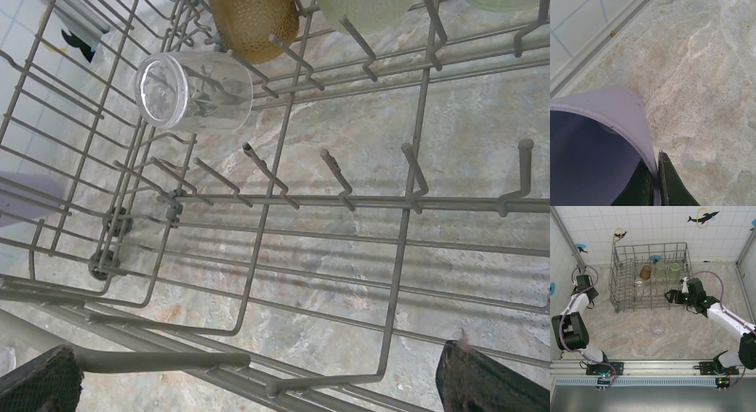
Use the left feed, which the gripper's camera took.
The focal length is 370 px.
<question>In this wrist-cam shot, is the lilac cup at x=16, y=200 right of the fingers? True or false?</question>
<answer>False.</answer>
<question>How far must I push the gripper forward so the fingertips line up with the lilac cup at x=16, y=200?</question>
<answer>25.6 centimeters.</answer>
